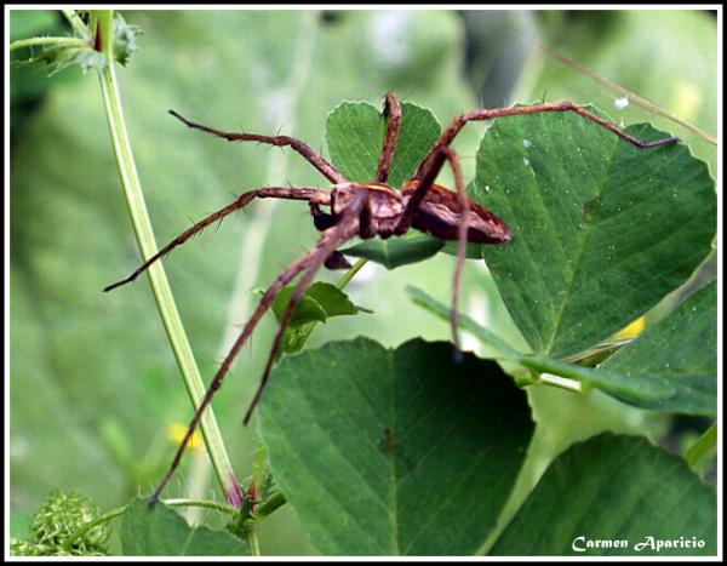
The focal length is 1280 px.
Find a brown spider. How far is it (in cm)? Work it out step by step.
Location: (366, 218)
Opposite edges: (109, 286), (579, 107)
Apparent size = sqrt((579 - 109)**2 + (286 - 107)**2) = 503 px
Physical size ~ 3.4 cm
Depth = focal length * physical size / apparent size = 1280 * 3.4 / 503 = 8.7 cm
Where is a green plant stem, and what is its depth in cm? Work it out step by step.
Location: (156, 269)
Opposite edges: (102, 11), (236, 506)
Apparent size = sqrt((236 - 102)**2 + (506 - 11)**2) = 513 px
Physical size ~ 3.0 cm
Depth = focal length * physical size / apparent size = 1280 * 3.0 / 513 = 7.5 cm
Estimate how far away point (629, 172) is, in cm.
7.5
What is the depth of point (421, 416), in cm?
6.5
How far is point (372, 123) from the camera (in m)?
0.083
